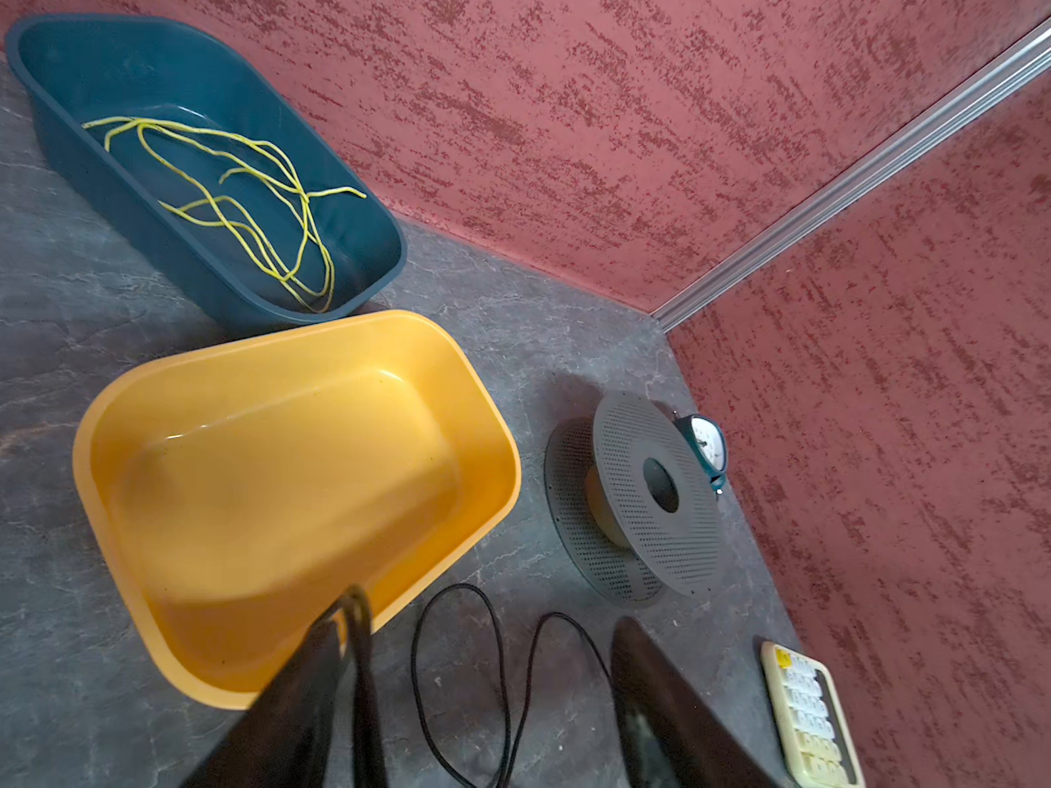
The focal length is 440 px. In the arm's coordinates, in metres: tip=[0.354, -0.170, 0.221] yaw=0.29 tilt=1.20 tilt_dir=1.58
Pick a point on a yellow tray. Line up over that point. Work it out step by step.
Yellow tray: pixel (286, 478)
Where the gripper would land: (238, 709)
Error right in the picture ≈ -0.007 m (measured parallel to the ground, though from here the point appears right of the landing spot)
Error up in the picture ≈ 0.118 m
Picture right, in the arm's axes = (cos(yaw), sin(yaw)) = (cos(0.29), sin(0.29)) = (0.958, 0.286)
Picture up, in the arm's axes = (-sin(yaw), cos(yaw)) = (-0.286, 0.958)
Move = error right · picture right + error up · picture up = -0.007 · (0.958, 0.286) + 0.118 · (-0.286, 0.958) = (-0.040, 0.111) m
New position = tip + move = (0.354, -0.170) + (-0.040, 0.111) = (0.314, -0.059) m
Distance to move = √((-0.040)² + 0.111²) = 0.118 m
Already lined up (within 0.02 m)? 0.118 ≥ 0.02, so no
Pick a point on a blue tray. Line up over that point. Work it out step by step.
Blue tray: pixel (73, 68)
Where the gripper would land: (238, 709)
Error right in the picture ≈ -0.208 m
Error up in the picture ≈ 0.326 m
Picture right, in the arm's axes = (cos(yaw), sin(yaw)) = (cos(0.29), sin(0.29)) = (0.958, 0.286)
Picture up, in the arm's axes = (-sin(yaw), cos(yaw)) = (-0.286, 0.958)
Move = error right · picture right + error up · picture up = -0.208 · (0.958, 0.286) + 0.326 · (-0.286, 0.958) = (-0.292, 0.253) m
New position = tip + move = (0.354, -0.170) + (-0.292, 0.253) = (0.062, 0.083) m
Distance to move = √((-0.292)² + 0.253²) = 0.386 m
Already lined up (within 0.02 m)? 0.386 ≥ 0.02, so no
